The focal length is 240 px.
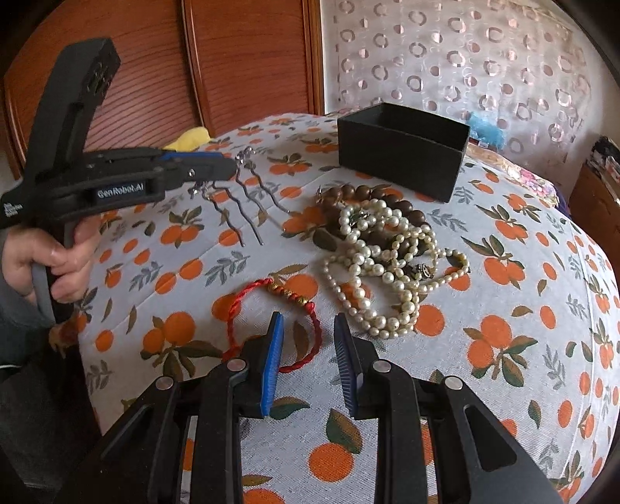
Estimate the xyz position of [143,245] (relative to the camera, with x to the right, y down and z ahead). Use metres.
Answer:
(-0.162, -0.016, 0.193)

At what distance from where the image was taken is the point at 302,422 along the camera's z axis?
0.321ft

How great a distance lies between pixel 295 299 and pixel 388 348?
0.062m

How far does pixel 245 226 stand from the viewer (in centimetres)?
19.4

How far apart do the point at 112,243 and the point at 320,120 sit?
378mm

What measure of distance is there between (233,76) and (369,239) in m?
1.004

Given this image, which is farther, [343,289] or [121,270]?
[121,270]

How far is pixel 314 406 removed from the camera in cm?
10.3

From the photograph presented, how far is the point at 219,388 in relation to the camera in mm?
64

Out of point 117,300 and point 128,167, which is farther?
point 117,300

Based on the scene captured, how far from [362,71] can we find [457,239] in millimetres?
2192

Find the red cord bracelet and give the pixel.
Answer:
[317, 331]

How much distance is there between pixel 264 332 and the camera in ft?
0.432

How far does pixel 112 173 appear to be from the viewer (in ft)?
0.280

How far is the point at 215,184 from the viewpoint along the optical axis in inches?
9.81

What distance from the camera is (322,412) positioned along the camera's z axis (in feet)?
0.330

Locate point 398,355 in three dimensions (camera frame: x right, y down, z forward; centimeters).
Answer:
(4.9, 5.1, 11.6)
